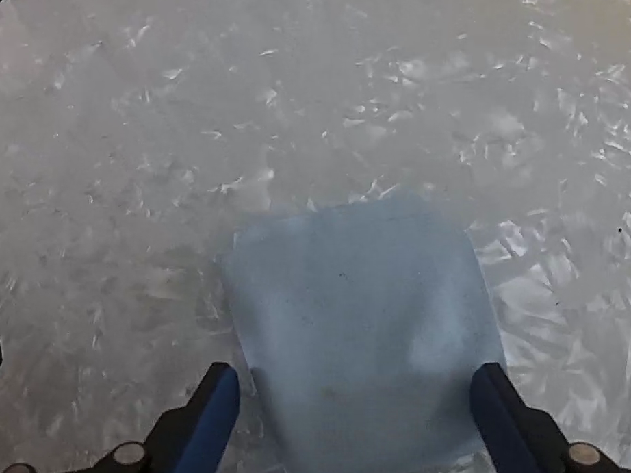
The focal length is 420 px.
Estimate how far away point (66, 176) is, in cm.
13.6
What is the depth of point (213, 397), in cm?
9.2
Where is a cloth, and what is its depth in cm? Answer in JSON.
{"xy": [361, 335], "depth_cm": 11.4}
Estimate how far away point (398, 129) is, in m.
0.142
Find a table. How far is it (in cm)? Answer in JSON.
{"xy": [354, 68], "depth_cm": 15.2}
